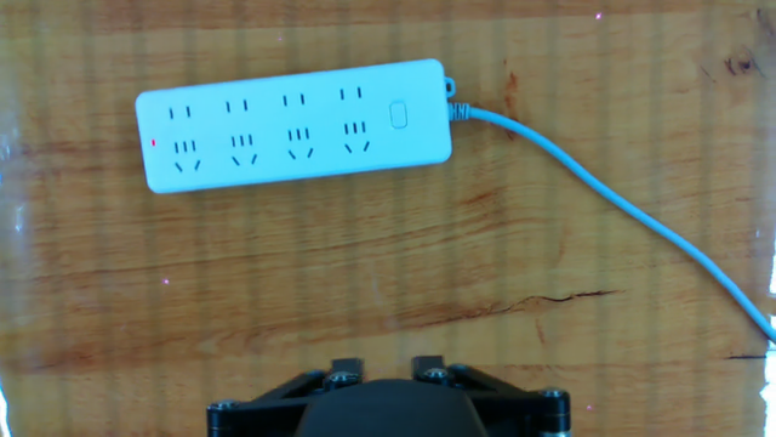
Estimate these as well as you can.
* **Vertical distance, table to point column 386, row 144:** 2.7 centimetres
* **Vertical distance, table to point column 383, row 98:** 2.7 centimetres
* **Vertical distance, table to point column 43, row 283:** 0.0 centimetres
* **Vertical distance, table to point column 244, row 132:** 2.9 centimetres
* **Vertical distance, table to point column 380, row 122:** 2.8 centimetres
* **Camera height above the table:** 43.5 centimetres
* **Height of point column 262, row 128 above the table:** 2.9 centimetres
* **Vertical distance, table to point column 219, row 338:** 0.0 centimetres
